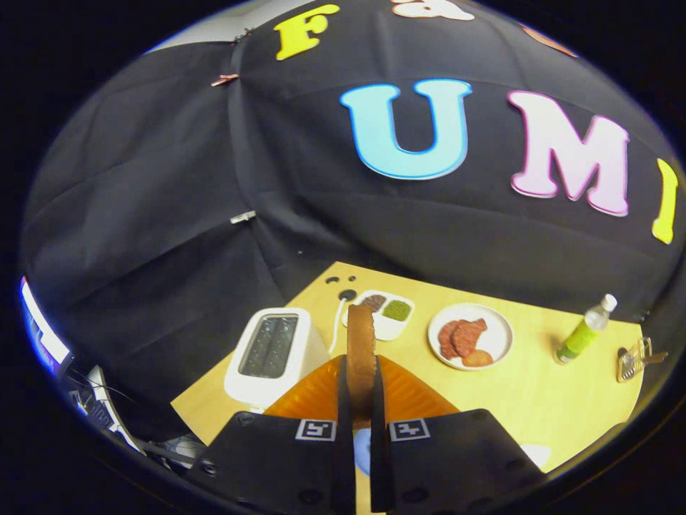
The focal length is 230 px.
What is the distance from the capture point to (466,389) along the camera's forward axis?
0.342 m

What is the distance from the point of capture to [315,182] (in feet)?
2.519

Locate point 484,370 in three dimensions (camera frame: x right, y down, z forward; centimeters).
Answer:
(29.0, 27.0, 37.0)

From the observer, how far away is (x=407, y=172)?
1.841 ft

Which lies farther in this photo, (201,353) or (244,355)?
(201,353)

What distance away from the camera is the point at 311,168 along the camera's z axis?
29.18 inches

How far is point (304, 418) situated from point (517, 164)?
1.989ft

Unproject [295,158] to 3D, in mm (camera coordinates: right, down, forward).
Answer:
(-175, -403, 755)

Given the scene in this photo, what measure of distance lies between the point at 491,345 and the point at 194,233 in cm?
101.8

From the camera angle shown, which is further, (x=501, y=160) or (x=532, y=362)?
(x=501, y=160)

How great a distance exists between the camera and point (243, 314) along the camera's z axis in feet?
3.171

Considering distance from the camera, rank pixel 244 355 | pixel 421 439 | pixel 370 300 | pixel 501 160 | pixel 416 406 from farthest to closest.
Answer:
pixel 370 300
pixel 501 160
pixel 244 355
pixel 416 406
pixel 421 439

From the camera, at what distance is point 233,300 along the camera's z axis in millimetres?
927

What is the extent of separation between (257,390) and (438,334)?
40.6 centimetres

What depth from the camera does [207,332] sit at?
2.693ft

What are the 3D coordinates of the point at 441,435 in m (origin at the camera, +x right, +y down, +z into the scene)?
(0.032, 0.070, 0.052)

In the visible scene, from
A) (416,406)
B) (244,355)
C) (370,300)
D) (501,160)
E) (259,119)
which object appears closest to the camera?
(416,406)

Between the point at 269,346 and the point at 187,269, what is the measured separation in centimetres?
62.7

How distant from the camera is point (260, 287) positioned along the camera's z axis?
1.037 m

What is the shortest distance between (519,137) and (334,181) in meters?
0.563

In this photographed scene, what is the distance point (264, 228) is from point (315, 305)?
0.519 meters

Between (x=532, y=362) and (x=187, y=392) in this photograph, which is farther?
(x=187, y=392)

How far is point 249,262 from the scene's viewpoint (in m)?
0.985
